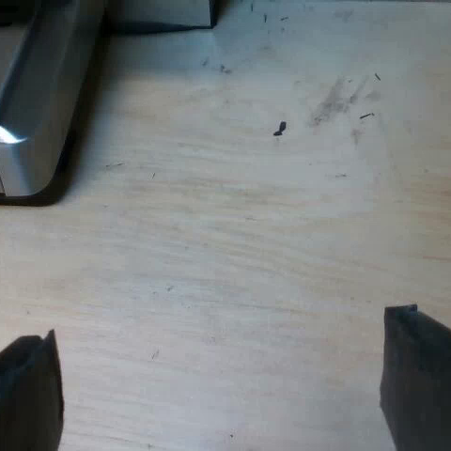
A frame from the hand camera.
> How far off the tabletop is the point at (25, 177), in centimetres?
2.9 centimeters
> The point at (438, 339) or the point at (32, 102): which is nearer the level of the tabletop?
The point at (32, 102)
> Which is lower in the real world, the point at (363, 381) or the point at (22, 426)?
The point at (363, 381)
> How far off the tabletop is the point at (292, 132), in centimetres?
0.0 centimeters
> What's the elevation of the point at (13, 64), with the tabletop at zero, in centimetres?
5.8 centimeters
